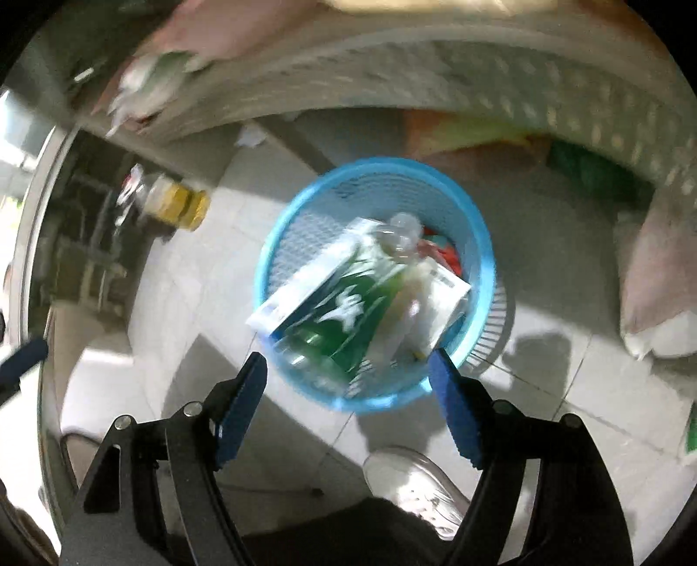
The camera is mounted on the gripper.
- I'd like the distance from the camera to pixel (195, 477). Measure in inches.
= 1.7
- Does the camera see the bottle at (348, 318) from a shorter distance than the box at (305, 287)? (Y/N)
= Y
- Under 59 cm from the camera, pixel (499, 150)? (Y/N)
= Y
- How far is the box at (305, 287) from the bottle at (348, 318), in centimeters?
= 6.0
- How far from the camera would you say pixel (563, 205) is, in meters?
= 0.309
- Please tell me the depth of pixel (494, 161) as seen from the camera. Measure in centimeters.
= 38.0
